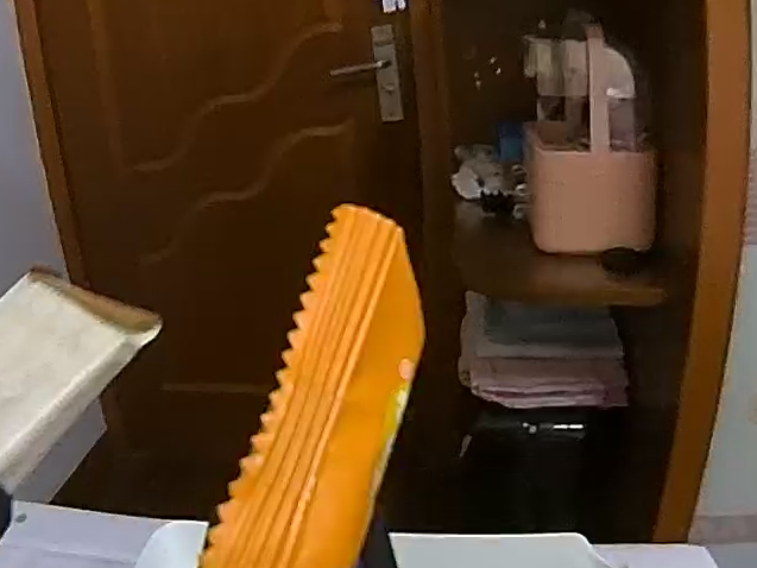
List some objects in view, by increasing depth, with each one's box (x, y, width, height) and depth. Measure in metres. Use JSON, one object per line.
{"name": "pink basket", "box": [525, 122, 131, 132], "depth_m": 0.921}
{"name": "wooden corner shelf", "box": [453, 202, 217, 106], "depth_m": 1.012}

